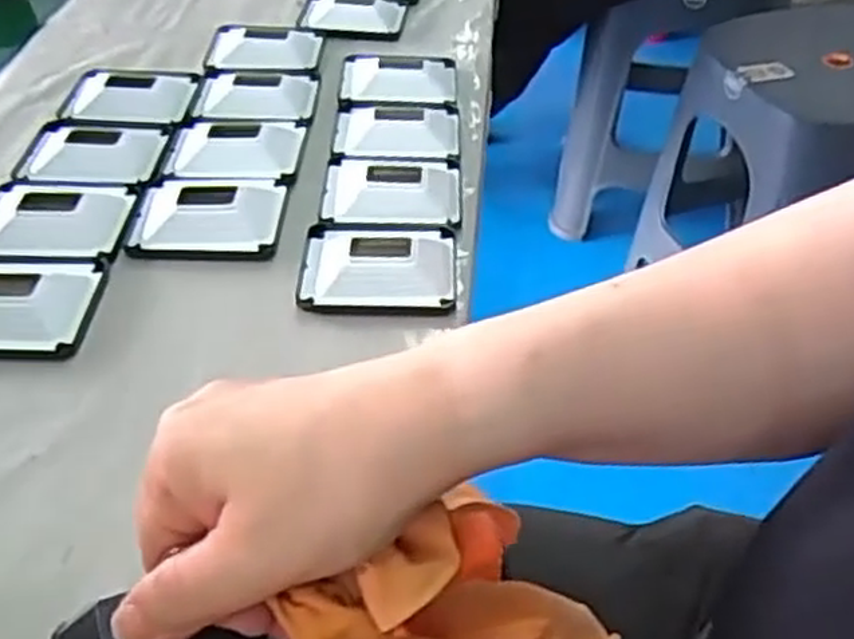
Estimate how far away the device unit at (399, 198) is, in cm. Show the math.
Opposite edges: (323, 192), (461, 196)
Actual size ≈ 7.9 cm
Size in pixels = sqrt((461 - 323)^2 + (196 - 192)^2) = 138 px
Focal length ≈ 920 px
Depth = focal length * actual size / size in pixels = 920 * 7.9 / 138 = 52.7 cm
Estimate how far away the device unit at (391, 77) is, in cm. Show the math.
Opposite edges: (342, 79), (457, 81)
Actual size ≈ 7.8 cm
Size in pixels = sqrt((457 - 342)^2 + (81 - 79)^2) = 115 px
Depth = focal length * actual size / size in pixels = 920 * 7.8 / 115 = 62.4 cm
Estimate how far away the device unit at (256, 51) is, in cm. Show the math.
Opposite edges: (210, 47), (321, 52)
Actual size ≈ 7.8 cm
Size in pixels = sqrt((321 - 210)^2 + (52 - 47)^2) = 111 px
Depth = focal length * actual size / size in pixels = 920 * 7.8 / 111 = 64.6 cm
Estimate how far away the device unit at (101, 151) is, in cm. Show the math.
Opposite edges: (26, 153), (162, 159)
Actual size ≈ 7.9 cm
Size in pixels = sqrt((162 - 26)^2 + (159 - 153)^2) = 136 px
Depth = focal length * actual size / size in pixels = 920 * 7.9 / 136 = 53.4 cm
